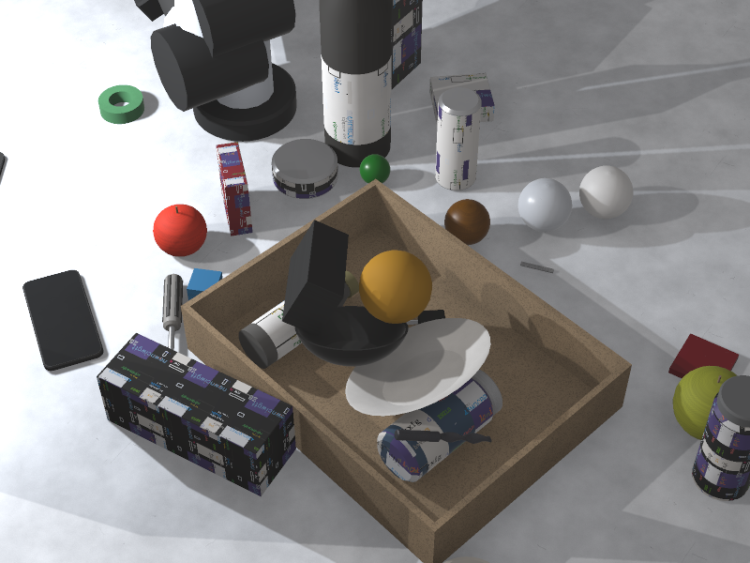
<question>Has the block at x=316, y=278 got more than 3.4 meters of space between it and the camera? (yes/no)</question>
<answer>No</answer>
<question>Has pixel x=558, y=225 got more than 3.7 meters of space between it and the camera? (yes/no)</question>
<answer>No</answer>
<question>Has the plate at x=420, y=368 got more than 3.2 meters of space between it and the camera? (yes/no)</question>
<answer>No</answer>
<question>Has pixel x=323, y=66 got more than 0.7 meters of space between it and the camera? (yes/no)</question>
<answer>Yes</answer>
<question>Has the box at x=198, y=413 got more than 0.9 meters of space between it and the camera? (yes/no)</question>
<answer>Yes</answer>
<question>Has the can at x=457, y=138 got more than 3 meters of space between it and the camera? (yes/no)</question>
<answer>No</answer>
<question>Out of pixel x=728, y=351 and pixel x=299, y=55, which is closer in?</question>
<answer>The nearer one is pixel x=728, y=351.</answer>
<question>What is the distance between the camera and pixel x=718, y=535?</question>
<answer>1.35 meters, roughly.</answer>
